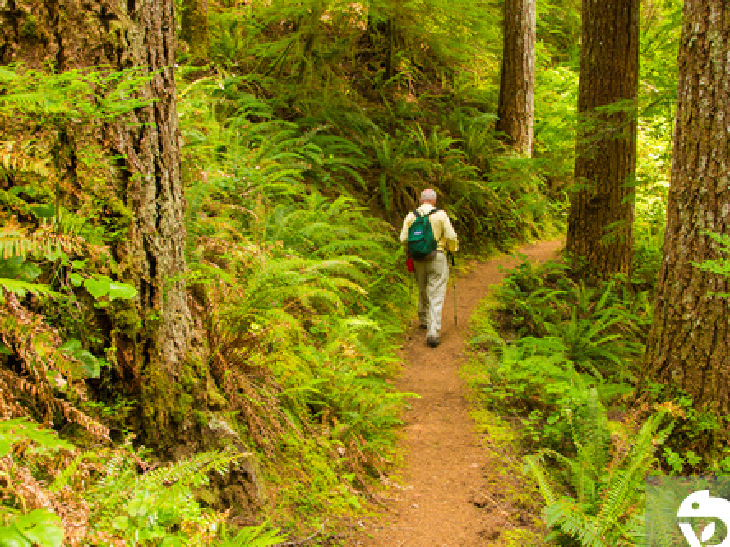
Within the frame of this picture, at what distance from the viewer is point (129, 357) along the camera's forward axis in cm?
311

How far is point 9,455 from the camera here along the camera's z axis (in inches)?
82.7

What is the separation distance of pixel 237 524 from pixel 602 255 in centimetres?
722

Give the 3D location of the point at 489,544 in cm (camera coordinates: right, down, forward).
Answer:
(92, 200, 439)

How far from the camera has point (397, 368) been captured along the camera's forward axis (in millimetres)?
7306

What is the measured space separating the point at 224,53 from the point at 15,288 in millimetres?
10702

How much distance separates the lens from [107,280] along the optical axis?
2682 millimetres

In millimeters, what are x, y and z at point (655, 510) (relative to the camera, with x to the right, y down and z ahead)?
(1644, 1339, 3330)

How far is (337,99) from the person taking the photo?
11521mm

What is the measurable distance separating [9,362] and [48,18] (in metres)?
1.59

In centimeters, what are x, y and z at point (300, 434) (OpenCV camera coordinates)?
(-49, 123, 458)

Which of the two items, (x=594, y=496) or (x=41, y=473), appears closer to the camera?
(x=41, y=473)

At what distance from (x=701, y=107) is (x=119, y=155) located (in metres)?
4.45

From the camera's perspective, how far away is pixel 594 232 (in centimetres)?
898

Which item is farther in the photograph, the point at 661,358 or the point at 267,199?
the point at 267,199

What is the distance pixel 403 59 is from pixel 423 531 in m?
11.5

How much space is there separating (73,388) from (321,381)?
2.69 meters

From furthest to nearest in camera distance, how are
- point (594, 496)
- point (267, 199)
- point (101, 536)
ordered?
point (267, 199) → point (594, 496) → point (101, 536)

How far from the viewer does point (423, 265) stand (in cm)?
827

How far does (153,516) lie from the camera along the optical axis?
254cm

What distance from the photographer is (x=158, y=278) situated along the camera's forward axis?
322 cm

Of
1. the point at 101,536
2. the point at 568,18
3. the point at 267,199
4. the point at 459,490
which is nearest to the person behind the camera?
the point at 101,536

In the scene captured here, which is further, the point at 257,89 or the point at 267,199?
the point at 257,89
